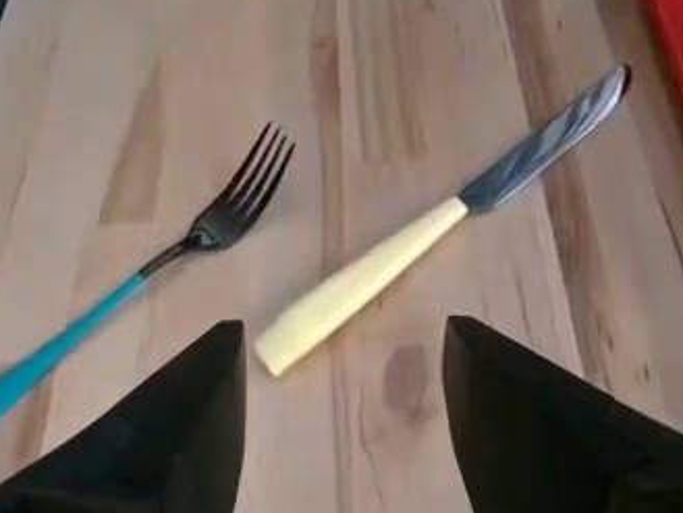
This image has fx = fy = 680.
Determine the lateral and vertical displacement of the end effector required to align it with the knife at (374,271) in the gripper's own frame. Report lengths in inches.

The gripper should go 1.2 inches to the right and 2.3 inches down.

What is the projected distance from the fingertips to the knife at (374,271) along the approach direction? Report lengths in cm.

That'd be 16.2 centimeters.

